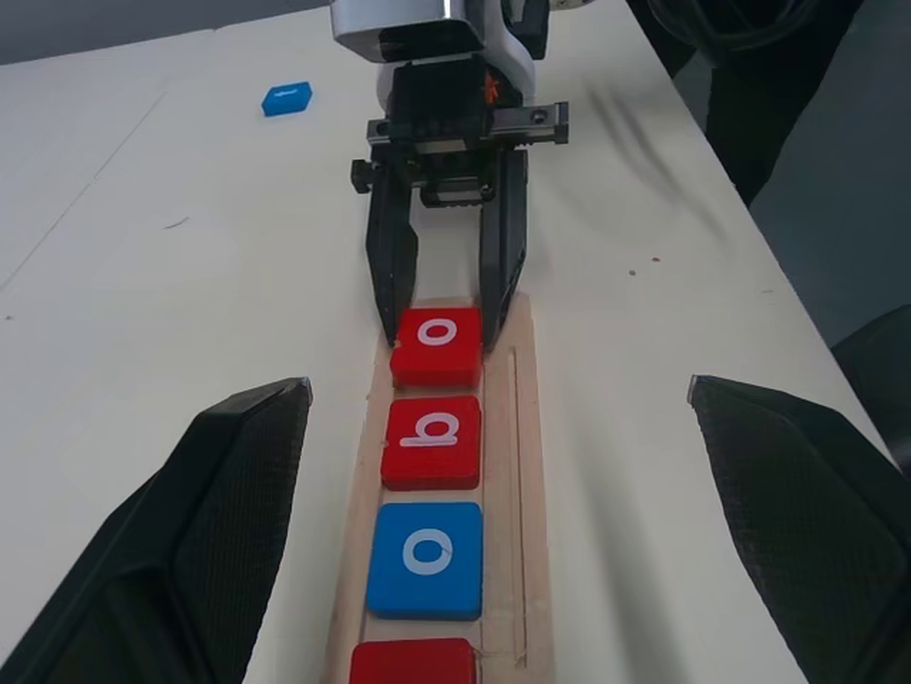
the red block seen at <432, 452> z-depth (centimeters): 19
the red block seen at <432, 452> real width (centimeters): 3
